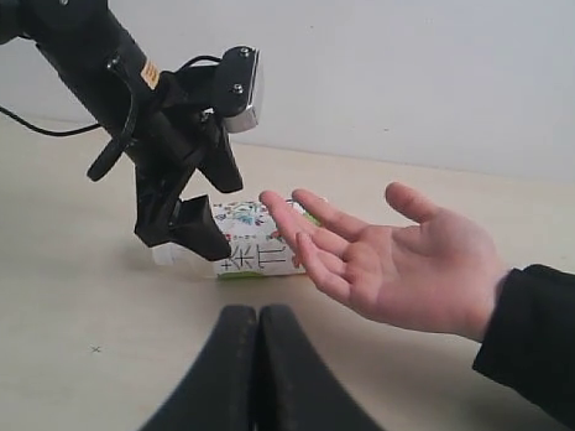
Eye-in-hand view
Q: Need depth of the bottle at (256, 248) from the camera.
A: 54.5 centimeters
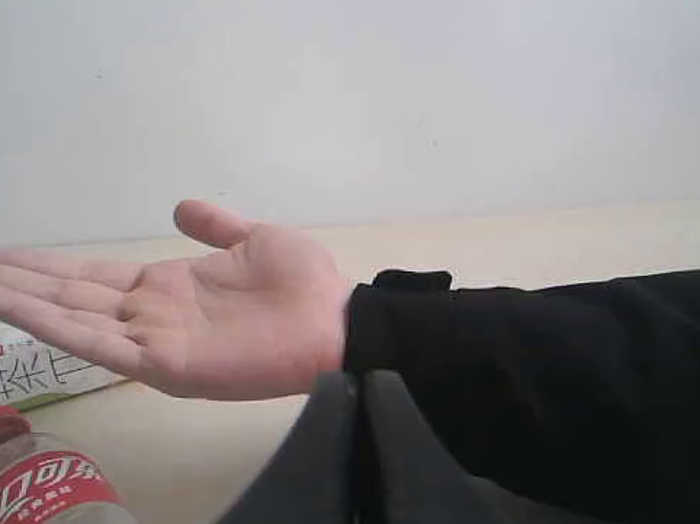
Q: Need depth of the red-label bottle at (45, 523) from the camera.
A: 31.6 centimeters
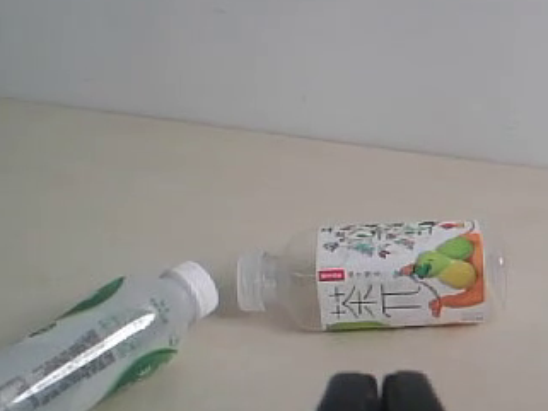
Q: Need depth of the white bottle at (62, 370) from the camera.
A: 49.3 centimeters
